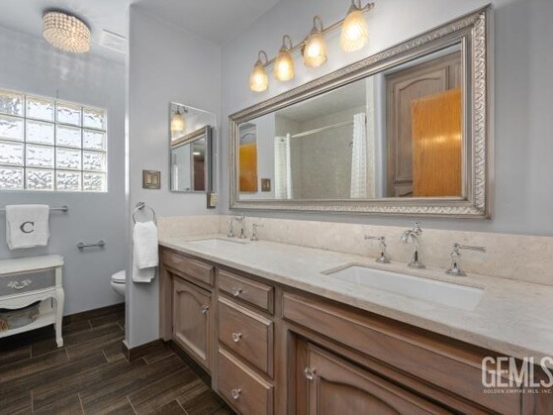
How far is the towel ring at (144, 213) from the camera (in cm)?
181.7
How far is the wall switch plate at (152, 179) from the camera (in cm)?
187.0
